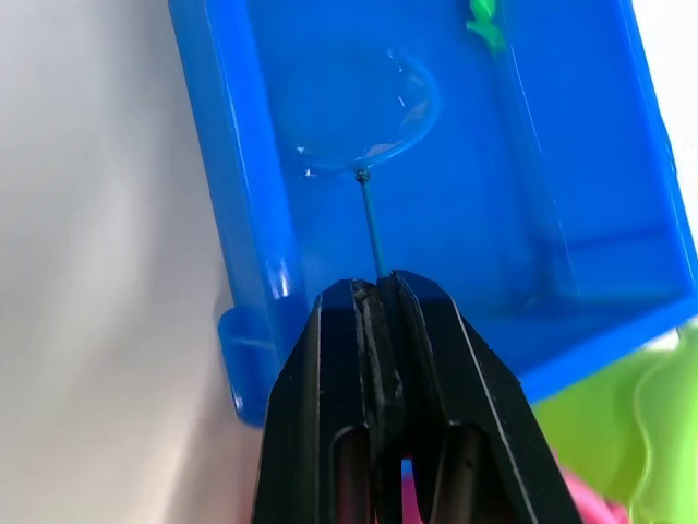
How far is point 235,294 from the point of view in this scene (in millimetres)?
152

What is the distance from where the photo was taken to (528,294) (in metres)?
0.218

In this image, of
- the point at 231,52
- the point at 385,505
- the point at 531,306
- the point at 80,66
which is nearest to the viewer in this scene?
the point at 385,505

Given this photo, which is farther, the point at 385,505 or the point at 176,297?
the point at 176,297

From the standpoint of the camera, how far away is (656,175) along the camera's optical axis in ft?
0.615

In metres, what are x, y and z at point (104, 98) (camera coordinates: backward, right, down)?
(-0.144, -0.083, -0.055)

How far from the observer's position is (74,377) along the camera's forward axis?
5.23 inches

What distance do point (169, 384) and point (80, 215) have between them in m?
0.063

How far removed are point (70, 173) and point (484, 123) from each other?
18.5 cm

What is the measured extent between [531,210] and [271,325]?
0.173 metres

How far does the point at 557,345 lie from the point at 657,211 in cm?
8.6

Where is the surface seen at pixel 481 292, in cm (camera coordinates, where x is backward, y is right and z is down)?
(-20.8, 6.4, 1.6)

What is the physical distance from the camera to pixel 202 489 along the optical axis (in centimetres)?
14.6

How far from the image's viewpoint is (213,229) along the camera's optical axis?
157 mm

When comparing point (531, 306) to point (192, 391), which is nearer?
point (192, 391)

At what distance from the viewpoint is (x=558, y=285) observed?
224mm

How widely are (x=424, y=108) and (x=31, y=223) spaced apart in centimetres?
14.9

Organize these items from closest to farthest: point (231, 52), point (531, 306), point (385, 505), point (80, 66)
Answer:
1. point (385, 505)
2. point (231, 52)
3. point (80, 66)
4. point (531, 306)

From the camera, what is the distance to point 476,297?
0.206 metres

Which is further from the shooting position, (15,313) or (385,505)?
(15,313)

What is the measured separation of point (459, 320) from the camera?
6.9 cm

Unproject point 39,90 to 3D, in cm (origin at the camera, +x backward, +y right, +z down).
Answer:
(-13.6, -10.0, -5.5)

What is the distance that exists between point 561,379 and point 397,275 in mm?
96
